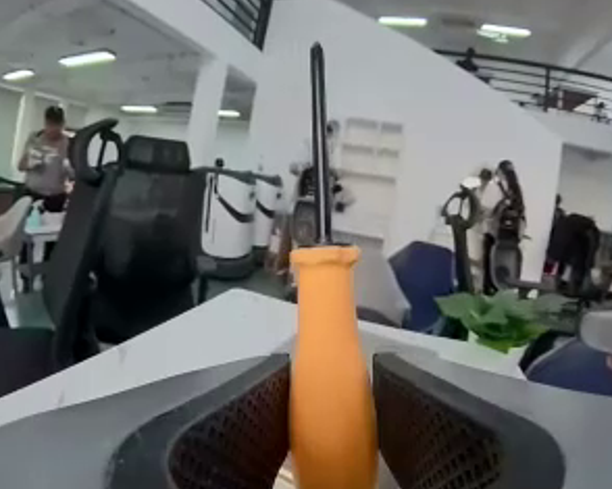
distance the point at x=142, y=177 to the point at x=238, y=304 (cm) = 101
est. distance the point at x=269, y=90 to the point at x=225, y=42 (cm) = 87
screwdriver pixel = x=332, y=379
